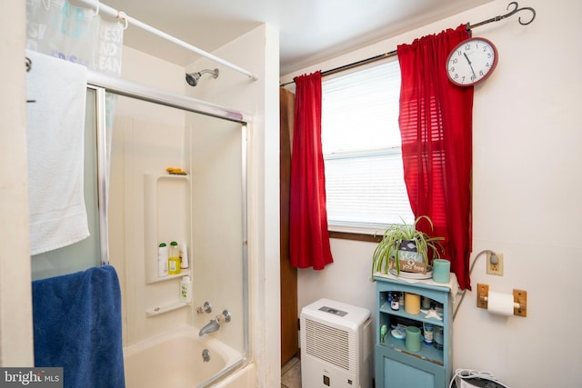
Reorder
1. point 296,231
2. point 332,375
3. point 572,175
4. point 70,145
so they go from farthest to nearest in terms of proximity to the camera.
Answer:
point 296,231
point 332,375
point 572,175
point 70,145

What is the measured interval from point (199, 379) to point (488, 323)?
1.82 metres

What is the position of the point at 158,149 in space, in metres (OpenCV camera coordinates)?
(-1.00, -0.34, 1.83)

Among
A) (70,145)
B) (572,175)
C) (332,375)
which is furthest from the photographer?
(332,375)

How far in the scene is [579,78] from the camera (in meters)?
1.12

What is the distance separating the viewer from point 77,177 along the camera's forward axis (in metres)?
0.81

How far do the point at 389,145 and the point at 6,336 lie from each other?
174 cm

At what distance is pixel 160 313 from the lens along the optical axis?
1799mm

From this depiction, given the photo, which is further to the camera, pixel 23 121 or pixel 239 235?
pixel 239 235

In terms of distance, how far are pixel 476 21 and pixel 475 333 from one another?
1727 millimetres

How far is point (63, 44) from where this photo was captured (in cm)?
85

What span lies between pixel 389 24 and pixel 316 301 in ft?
6.32

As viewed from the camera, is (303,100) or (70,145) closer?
(70,145)

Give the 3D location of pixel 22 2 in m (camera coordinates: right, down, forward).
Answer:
(-0.43, -0.31, 0.39)

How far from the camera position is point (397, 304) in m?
1.37

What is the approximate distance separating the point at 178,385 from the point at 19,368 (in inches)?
70.4

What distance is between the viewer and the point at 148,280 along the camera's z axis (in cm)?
174

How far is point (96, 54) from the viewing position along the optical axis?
940 mm

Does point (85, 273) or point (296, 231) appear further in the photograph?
point (296, 231)

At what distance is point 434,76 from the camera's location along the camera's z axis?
1393 millimetres

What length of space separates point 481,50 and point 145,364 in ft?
9.03

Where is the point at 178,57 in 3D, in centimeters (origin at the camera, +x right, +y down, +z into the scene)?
(-86, -104, 185)

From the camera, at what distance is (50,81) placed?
75 centimetres
